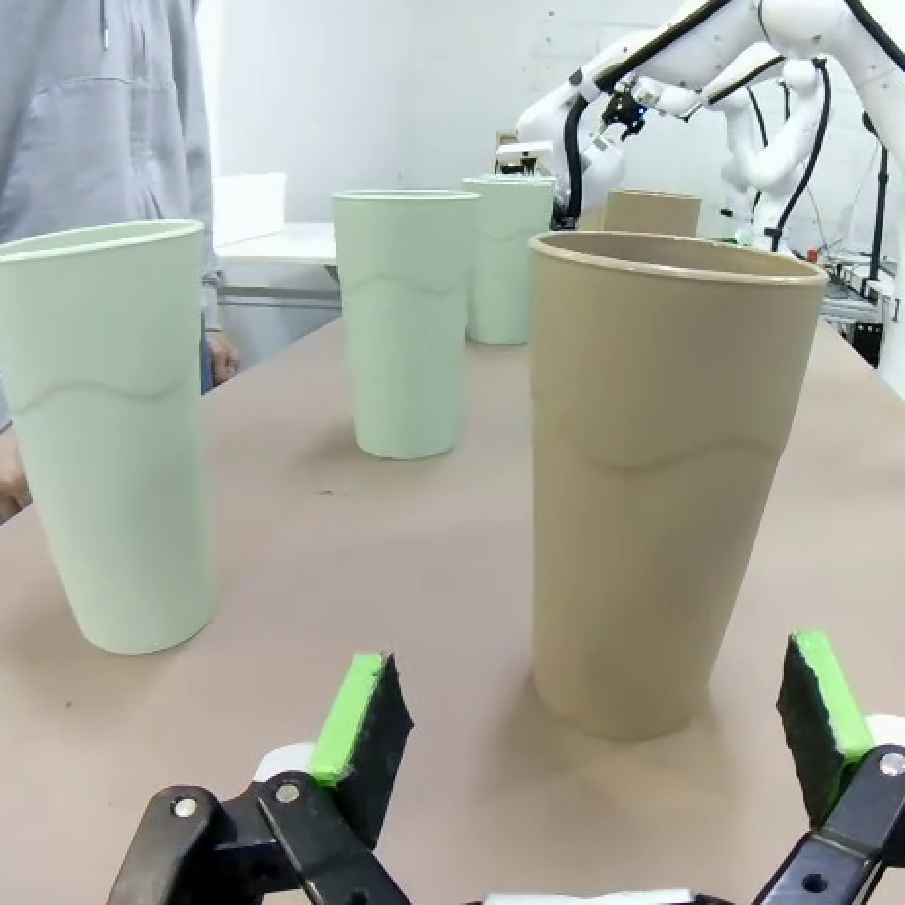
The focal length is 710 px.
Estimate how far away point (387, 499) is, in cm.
38.6
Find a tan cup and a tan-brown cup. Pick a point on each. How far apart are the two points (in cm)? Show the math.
Tan cup: pixel (638, 212), depth ~ 60.2 cm
Tan-brown cup: pixel (671, 343), depth ~ 16.7 cm
Difference in the image plane ~ 19.6 cm
Depth difference = 60.2 - 16.7 = 43.5 cm
Straight-line distance = sqrt(difference in the image plane**2 + depth difference**2) = sqrt(19.6**2 + 43.5**2) = 47.7 cm
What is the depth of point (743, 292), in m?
0.16
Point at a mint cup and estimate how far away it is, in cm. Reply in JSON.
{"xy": [403, 241], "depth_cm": 37.3}
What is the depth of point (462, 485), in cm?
40.7
